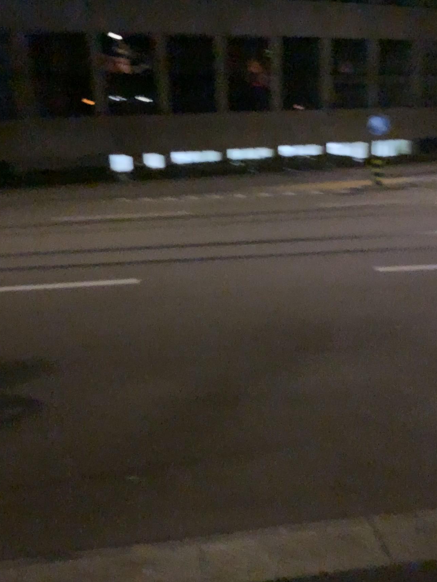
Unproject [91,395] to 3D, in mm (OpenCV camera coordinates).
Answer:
(-877, 722, 3772)

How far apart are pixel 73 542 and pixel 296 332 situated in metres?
2.63

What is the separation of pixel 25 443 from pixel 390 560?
2158mm

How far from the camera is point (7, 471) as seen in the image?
9.82 ft

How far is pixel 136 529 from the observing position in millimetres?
2450

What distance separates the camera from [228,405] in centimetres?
352

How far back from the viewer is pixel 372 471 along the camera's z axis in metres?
2.76

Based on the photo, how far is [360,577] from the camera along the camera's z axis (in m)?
1.99

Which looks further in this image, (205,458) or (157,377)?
(157,377)

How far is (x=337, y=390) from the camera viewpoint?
360cm

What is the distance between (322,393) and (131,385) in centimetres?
133

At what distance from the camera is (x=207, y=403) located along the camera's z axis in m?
3.58

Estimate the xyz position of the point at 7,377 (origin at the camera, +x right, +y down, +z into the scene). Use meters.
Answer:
(-1.60, 0.66, 4.17)

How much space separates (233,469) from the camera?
286 centimetres

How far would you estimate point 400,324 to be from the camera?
4536mm

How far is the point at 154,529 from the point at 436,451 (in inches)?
60.5

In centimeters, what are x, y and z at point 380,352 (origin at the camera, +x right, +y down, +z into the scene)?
(123, 47, 411)

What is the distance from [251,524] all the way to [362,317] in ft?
8.76

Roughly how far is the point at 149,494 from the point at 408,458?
1.35 m
